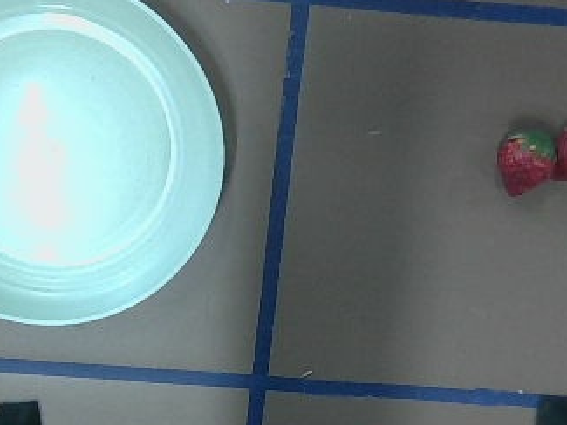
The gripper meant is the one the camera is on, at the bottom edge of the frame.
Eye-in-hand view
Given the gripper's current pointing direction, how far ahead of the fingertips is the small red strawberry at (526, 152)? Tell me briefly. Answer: Something like 30.8cm.
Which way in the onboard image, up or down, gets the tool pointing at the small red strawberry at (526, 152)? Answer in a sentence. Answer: Go up.
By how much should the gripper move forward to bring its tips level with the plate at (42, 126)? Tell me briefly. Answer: 31.2cm or so.
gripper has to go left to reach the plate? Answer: Yes
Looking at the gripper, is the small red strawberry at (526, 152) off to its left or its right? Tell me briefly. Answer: Right for the small red strawberry at (526, 152).
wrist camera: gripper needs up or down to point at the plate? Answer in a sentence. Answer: Move up in the image.
